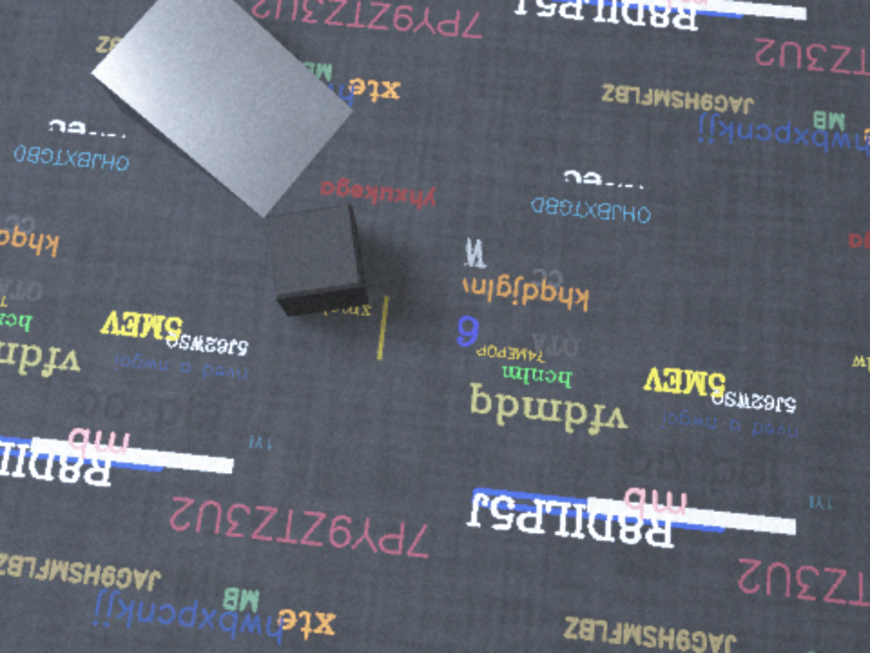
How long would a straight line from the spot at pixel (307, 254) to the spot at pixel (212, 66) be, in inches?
Approx. 4 inches

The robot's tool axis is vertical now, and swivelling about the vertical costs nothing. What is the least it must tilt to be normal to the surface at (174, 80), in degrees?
Approx. 23°

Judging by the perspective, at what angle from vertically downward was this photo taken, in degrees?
Approx. 12°

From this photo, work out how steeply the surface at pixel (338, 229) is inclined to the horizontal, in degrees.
Approx. 0°

